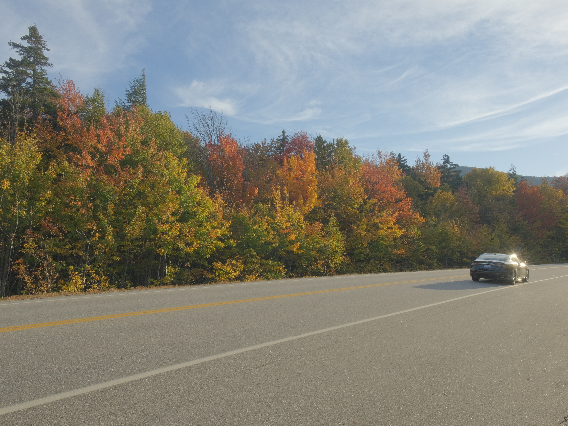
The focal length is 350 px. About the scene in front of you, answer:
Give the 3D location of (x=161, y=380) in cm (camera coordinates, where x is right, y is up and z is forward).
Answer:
(-142, -195, 406)

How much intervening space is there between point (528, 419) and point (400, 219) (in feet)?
119

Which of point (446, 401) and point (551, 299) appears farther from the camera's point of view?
point (551, 299)

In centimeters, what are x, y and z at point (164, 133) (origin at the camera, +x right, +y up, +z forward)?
(-1013, 674, 2966)

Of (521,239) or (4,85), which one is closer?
(4,85)

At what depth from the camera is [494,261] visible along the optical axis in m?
15.9

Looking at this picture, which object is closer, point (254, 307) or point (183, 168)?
point (254, 307)

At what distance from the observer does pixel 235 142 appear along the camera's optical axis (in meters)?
34.0

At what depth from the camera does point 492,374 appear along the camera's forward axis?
15.6 feet

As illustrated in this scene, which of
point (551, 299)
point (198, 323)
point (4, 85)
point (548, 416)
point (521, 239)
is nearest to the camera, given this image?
point (548, 416)

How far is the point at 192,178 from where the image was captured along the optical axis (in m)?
20.0

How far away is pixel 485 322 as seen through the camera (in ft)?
25.7

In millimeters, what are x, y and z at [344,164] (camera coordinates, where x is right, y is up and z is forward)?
(7416, 6013, 43155)

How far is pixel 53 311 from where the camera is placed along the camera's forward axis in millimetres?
7566

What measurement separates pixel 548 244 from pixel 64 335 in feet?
240

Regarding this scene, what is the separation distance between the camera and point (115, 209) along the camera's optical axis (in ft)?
59.5

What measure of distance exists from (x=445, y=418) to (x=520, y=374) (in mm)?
2094

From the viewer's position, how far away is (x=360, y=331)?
21.8 ft

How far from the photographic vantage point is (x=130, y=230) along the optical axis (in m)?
17.3

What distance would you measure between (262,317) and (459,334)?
12.8ft

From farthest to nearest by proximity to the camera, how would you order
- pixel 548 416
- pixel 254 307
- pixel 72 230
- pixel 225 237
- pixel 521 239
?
pixel 521 239, pixel 225 237, pixel 72 230, pixel 254 307, pixel 548 416

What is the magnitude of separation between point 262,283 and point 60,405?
38.2 ft

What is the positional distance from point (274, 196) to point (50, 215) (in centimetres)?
1400
